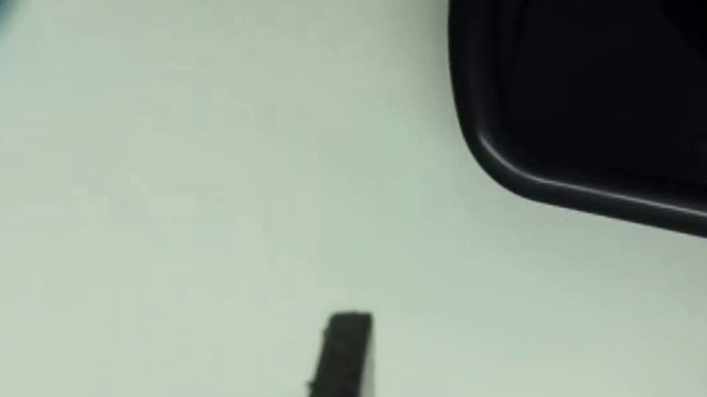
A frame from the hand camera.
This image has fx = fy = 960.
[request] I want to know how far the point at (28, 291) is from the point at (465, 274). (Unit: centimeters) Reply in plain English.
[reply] 17.1 cm
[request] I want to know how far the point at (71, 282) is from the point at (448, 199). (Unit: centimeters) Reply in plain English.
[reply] 15.0 cm
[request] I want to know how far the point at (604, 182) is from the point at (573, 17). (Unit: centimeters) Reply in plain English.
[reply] 6.1 cm
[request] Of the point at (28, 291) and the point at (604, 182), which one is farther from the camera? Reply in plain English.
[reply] The point at (28, 291) sits farther back.
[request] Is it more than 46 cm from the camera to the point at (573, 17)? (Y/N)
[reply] N
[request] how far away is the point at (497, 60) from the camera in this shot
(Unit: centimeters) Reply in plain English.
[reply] Depth: 33.3 cm.
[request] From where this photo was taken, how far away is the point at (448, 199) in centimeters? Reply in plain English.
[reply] Roughly 35.6 cm from the viewpoint.
